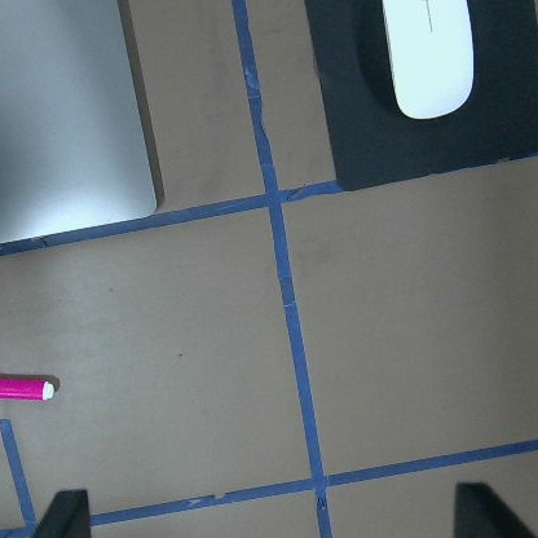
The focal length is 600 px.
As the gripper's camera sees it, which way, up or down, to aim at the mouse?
up
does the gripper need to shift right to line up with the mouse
Yes
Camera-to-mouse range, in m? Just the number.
0.420
